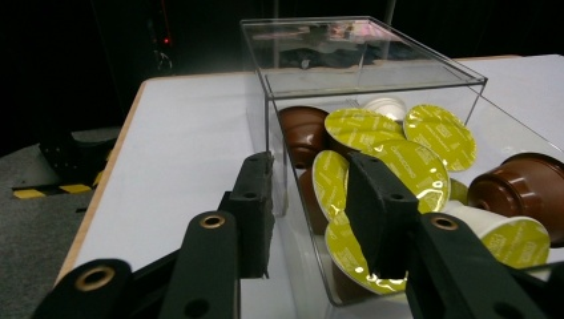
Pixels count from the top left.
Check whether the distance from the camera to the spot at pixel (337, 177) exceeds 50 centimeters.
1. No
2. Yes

1

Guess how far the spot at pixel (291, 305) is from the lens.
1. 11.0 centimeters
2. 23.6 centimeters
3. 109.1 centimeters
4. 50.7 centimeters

2

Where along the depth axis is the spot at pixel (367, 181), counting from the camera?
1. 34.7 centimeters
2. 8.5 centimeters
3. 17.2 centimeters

2

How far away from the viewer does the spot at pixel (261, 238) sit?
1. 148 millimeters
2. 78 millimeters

2

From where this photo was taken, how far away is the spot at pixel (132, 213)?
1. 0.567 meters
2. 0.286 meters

2

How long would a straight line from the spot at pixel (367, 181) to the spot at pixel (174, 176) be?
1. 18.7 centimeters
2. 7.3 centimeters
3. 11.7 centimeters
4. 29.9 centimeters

4

